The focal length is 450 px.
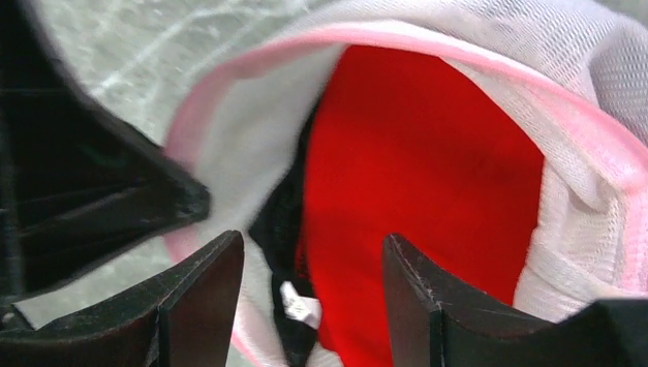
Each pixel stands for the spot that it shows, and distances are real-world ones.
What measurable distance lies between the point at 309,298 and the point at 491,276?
0.071 metres

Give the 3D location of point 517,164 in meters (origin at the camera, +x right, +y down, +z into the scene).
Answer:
(0.071, -0.007, 0.164)

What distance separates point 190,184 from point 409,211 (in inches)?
3.42

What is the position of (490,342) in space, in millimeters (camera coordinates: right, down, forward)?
(19, 18, 50)

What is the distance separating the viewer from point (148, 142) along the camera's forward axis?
164mm

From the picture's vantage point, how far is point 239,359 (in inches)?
9.65

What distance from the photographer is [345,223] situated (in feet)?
0.589

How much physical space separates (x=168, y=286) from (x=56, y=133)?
6.7 centimetres

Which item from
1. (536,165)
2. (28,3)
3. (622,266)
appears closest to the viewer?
(28,3)

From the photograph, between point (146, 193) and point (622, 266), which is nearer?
point (622, 266)

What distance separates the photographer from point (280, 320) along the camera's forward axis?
0.181 meters

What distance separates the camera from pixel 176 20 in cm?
27.1

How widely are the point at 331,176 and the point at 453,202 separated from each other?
49 mm

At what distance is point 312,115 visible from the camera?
0.181m

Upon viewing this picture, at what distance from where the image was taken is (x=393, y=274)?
0.122 metres

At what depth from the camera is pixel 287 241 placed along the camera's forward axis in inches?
7.37

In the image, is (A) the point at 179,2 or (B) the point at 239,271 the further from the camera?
(A) the point at 179,2

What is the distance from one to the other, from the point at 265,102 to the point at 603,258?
4.97 inches

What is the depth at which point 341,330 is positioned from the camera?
0.177 meters

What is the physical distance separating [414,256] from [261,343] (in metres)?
0.089

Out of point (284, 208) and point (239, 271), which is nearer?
point (239, 271)

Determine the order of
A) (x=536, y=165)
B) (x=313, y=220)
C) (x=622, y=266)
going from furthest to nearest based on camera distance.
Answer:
(x=313, y=220)
(x=536, y=165)
(x=622, y=266)

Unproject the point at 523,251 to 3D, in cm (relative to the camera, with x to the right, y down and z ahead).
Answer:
(7.3, 2.5, 16.2)
